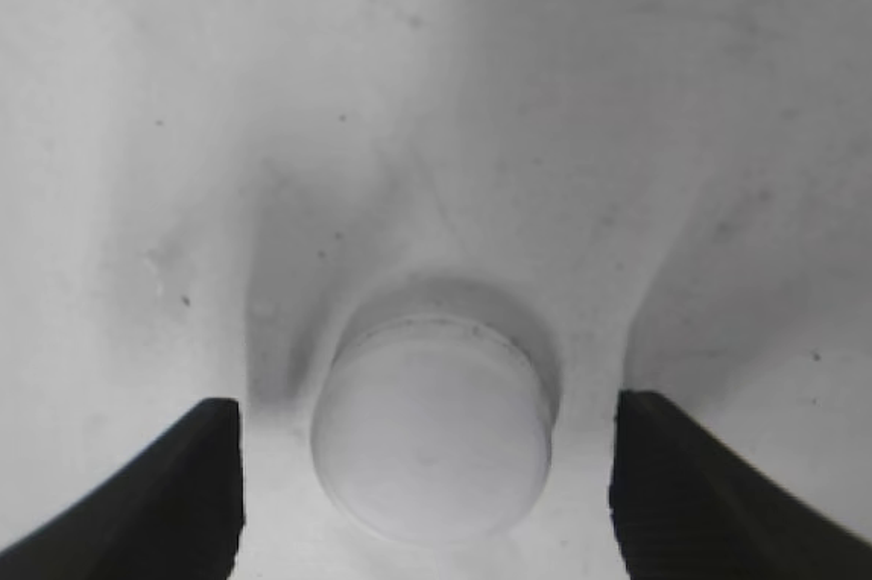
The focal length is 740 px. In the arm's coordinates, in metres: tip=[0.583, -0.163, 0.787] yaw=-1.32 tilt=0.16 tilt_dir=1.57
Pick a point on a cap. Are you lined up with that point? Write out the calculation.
Cap: at (430, 436)
Going straight down, the gripper lands at: (429, 450)
Error right in the image ≈ 0.001 m
Error up in the image ≈ 0.005 m
Image right, in the arm's axes = (cos(yaw), sin(yaw)) = (cos(-1.32), sin(-1.32)) = (0.248, -0.969)
Image up, in the arm's axes = (-sin(yaw), cos(yaw)) = (0.969, 0.248)
Move = error right × image right + error up × image up = 0.001 × (0.248, -0.969) + 0.005 × (0.969, 0.248) = (0.005, 0.000) m
New position = tip + move = (0.583, -0.163) + (0.005, 0.000) = (0.588, -0.163) m
Length of the move = √(0.005² + 0.000²) = 0.005 m
Lined up (within 0.02 m)? 0.005 < 0.02, so yes
